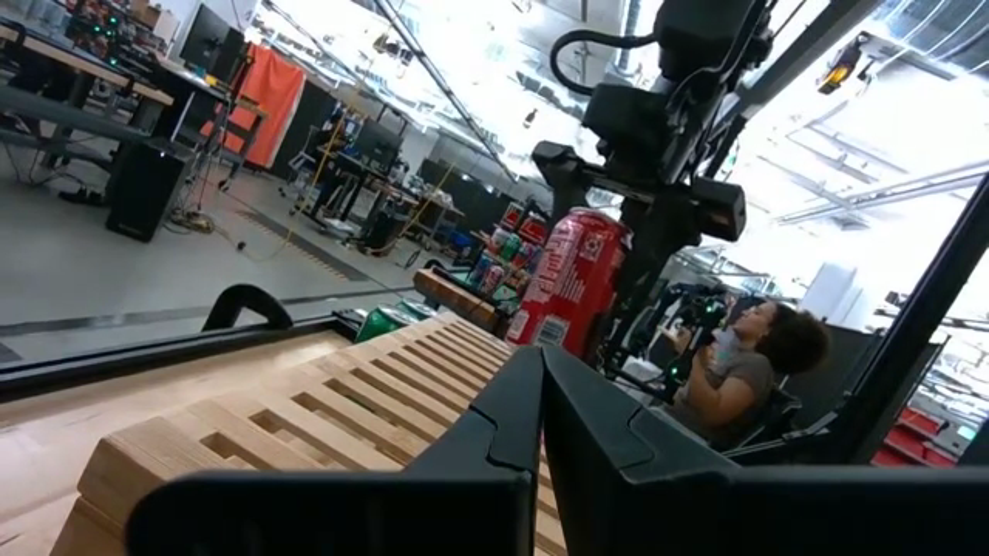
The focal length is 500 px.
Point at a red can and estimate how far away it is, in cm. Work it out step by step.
Location: (567, 300)
Edges: (536, 269), (613, 301)
Size in pixels = sqrt((613 - 536)^2 + (301 - 269)^2) = 83 px
True size ≈ 6.4 cm
Depth = focal length * true size / size in pixels = 500 * 6.4 / 83 = 38.6 cm
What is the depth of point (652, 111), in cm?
34.9
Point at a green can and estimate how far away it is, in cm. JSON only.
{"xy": [390, 317], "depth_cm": 57.3}
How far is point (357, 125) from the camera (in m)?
5.403
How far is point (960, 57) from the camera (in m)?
2.203
